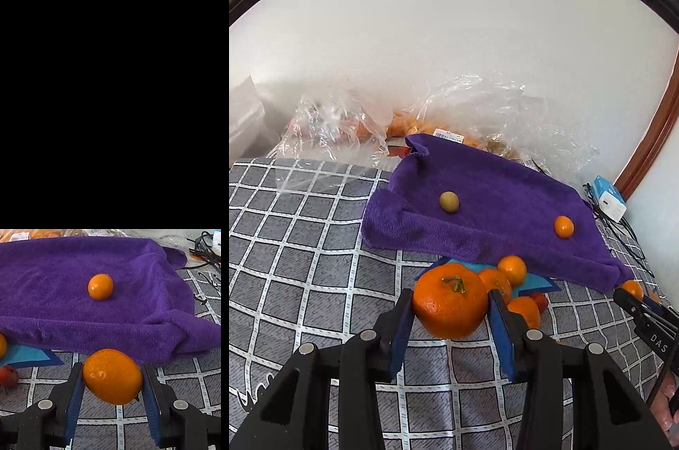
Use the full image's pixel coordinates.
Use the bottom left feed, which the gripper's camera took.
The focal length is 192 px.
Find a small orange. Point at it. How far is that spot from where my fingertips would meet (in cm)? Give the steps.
Where the fingertips would meet: pixel (114, 372), depth ≈ 12.9 cm
Small orange: pixel (100, 286), depth ≈ 23.2 cm
Forward = object depth - fingertip depth = 23.2 - 12.9 = 10.3 cm
Right of the fingertips ≈ -1.6 cm
Down from the fingertips ≈ -7.8 cm
Distance = √(forward² + right² + down²) = √(10.3² + (-1.6)² + (-7.8)²) = 13.0 cm
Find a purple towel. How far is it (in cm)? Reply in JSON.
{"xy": [53, 282], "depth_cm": 27.5}
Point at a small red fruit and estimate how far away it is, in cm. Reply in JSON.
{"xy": [7, 376], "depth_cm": 15.9}
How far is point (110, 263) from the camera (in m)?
0.31
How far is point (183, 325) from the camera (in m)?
0.17
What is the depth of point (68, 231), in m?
0.35
